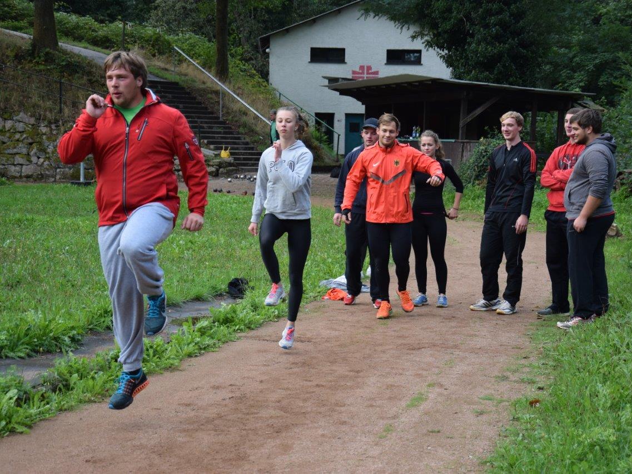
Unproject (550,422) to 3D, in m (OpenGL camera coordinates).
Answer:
(1.34, -1.06, -4.08)

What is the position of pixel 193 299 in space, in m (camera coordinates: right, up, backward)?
(-1.36, -0.69, -7.97)

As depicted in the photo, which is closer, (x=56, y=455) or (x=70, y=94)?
(x=56, y=455)

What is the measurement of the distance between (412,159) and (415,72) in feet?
116

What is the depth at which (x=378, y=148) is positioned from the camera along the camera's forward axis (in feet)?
24.7

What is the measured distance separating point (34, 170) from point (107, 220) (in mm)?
21026

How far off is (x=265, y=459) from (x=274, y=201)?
9.47 feet

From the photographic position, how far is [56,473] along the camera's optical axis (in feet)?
12.0

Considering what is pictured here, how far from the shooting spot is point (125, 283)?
432 cm

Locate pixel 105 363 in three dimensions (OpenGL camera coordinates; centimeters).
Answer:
(-160, -96, -544)

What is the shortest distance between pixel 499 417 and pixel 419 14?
2883cm

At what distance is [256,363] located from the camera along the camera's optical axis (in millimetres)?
5800

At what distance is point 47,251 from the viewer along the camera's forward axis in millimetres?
9584

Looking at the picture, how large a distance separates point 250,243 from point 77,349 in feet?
20.1

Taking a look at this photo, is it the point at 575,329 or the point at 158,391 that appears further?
the point at 575,329

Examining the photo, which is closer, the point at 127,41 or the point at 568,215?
the point at 568,215

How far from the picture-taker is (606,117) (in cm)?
2853

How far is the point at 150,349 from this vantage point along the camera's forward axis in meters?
5.85

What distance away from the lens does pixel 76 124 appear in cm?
427

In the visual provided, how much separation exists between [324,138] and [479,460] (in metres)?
32.8

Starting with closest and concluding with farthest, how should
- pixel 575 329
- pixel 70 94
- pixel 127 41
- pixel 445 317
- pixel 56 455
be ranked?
1. pixel 56 455
2. pixel 575 329
3. pixel 445 317
4. pixel 70 94
5. pixel 127 41

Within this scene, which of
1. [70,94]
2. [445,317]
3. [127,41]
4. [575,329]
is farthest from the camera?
[127,41]

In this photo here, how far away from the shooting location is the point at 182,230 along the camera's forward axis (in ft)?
42.1
